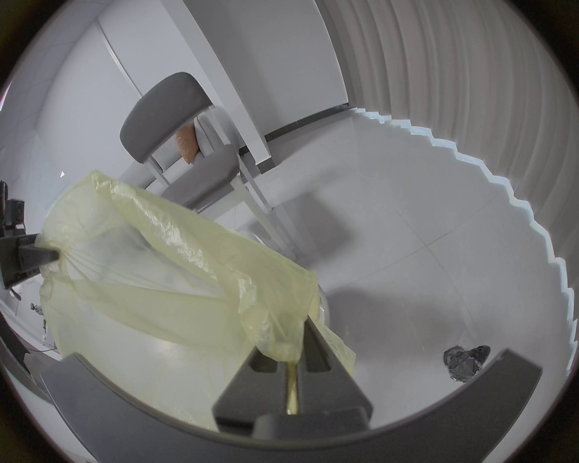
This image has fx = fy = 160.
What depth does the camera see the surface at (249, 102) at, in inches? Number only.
51.9
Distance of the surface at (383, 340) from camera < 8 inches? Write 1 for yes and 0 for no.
0
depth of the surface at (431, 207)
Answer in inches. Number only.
20.7
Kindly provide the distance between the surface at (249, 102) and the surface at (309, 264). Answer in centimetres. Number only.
171.4
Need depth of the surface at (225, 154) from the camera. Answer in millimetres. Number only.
432
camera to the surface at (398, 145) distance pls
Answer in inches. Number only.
33.2
